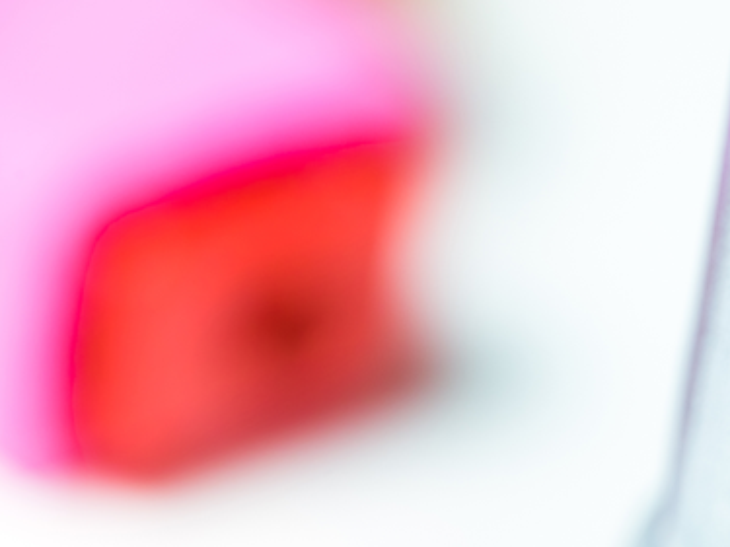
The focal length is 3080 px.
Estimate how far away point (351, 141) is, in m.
0.089
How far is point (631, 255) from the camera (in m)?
0.098
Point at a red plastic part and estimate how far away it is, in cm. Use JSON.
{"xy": [238, 308], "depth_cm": 8.8}
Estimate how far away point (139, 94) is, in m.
0.087
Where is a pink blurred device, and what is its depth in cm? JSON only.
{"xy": [98, 145], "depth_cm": 8.4}
